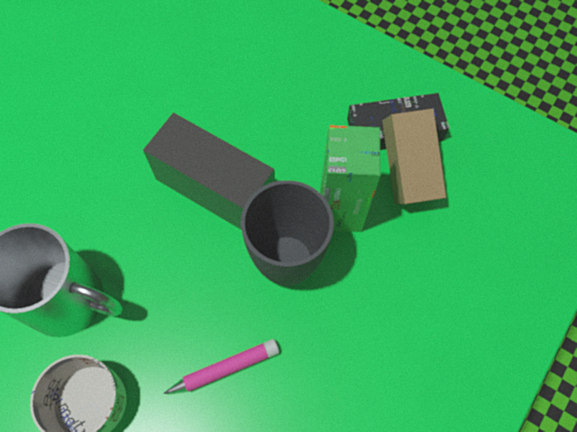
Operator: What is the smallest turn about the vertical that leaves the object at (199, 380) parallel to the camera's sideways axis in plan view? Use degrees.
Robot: 23
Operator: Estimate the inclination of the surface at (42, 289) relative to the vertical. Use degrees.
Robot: 90
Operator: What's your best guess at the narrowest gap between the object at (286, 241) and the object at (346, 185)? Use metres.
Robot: 0.008
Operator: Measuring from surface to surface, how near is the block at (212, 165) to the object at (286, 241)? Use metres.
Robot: 0.010
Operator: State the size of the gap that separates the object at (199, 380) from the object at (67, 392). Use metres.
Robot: 0.034
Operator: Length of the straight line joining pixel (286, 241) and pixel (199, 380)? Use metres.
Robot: 0.160
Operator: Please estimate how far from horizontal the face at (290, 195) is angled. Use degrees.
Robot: 87
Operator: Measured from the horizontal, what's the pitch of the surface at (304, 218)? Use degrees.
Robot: 83
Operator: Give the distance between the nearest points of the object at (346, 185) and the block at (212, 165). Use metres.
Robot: 0.047
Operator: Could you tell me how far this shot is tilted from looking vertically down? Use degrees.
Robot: 22
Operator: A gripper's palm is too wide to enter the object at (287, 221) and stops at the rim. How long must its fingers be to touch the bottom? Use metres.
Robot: 0.103
